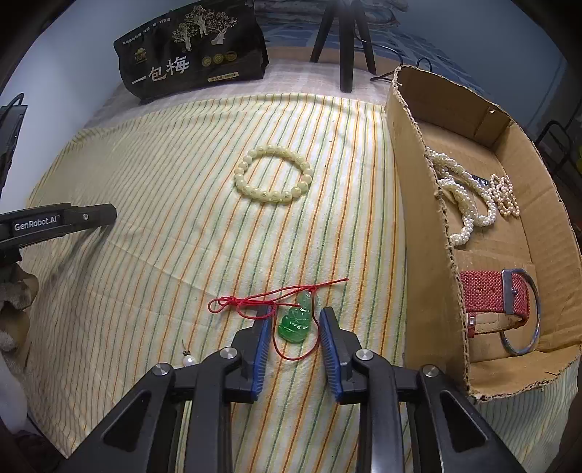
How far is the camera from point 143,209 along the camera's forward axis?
0.159 meters

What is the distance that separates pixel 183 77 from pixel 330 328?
0.373m

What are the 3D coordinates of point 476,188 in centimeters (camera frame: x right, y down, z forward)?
(16.8, -5.9, 14.7)

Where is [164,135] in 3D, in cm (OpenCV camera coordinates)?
(-14.5, -13.3, 19.8)

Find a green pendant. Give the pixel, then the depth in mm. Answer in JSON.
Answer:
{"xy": [295, 324], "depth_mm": 119}

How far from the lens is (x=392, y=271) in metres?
0.129

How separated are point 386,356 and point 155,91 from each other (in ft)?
1.451

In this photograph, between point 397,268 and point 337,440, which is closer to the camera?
point 337,440

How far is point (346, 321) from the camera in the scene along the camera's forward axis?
12.0 centimetres

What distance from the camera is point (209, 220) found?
149 mm

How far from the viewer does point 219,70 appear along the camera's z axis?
8.95 inches

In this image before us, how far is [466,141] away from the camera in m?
0.177

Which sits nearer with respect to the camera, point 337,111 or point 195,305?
point 195,305

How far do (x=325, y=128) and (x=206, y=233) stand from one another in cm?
14.1

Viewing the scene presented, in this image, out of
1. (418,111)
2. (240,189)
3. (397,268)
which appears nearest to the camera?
(397,268)

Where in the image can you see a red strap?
[490, 294]

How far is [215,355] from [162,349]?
0.073m

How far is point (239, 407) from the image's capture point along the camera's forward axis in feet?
0.338

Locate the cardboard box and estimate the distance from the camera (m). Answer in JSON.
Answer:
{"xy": [410, 203], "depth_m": 0.122}

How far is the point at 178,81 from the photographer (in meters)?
0.234
